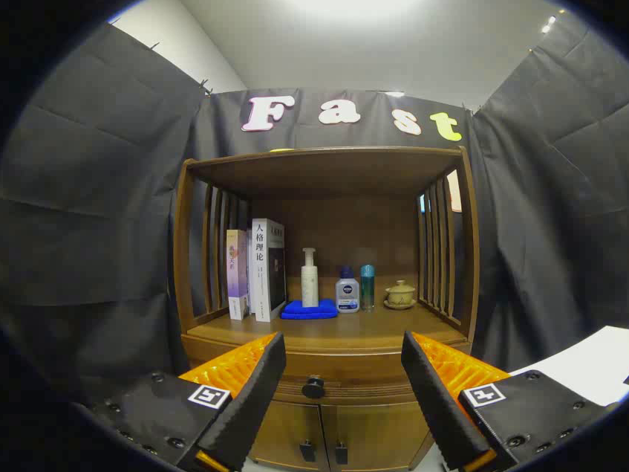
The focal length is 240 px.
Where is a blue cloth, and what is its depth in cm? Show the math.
Position in the image: (293, 312)
Edges: (283, 311), (335, 307)
Apparent span = sqrt((335 - 283)^2 + (311 - 307)^2) = 52 px
Physical span: about 12.6 cm
Depth = focal length * physical span / apparent span = 240 * 12.6 / 52 = 58.2 cm
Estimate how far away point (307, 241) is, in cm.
73.4
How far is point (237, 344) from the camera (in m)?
0.369
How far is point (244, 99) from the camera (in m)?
1.158
